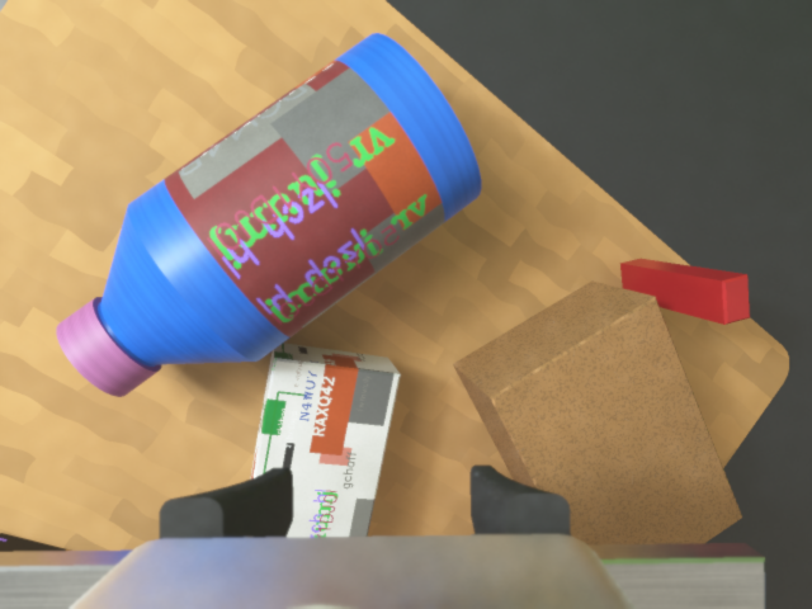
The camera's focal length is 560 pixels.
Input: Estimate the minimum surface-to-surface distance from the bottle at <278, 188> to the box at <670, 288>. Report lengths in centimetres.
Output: 8.6 centimeters
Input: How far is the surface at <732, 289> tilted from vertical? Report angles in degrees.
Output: 89 degrees
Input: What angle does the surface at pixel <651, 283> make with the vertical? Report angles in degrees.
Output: 0 degrees
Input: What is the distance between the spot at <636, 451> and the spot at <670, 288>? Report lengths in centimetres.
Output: 6.5 centimeters
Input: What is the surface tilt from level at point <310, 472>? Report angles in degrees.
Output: 0 degrees
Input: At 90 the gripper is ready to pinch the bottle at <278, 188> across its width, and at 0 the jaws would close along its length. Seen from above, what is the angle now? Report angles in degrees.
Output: 34 degrees
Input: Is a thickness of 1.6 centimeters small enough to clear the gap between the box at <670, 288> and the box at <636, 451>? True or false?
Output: false
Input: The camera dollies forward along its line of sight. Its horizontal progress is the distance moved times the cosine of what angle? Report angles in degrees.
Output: 73 degrees
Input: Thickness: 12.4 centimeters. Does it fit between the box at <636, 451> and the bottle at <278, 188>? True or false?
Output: false
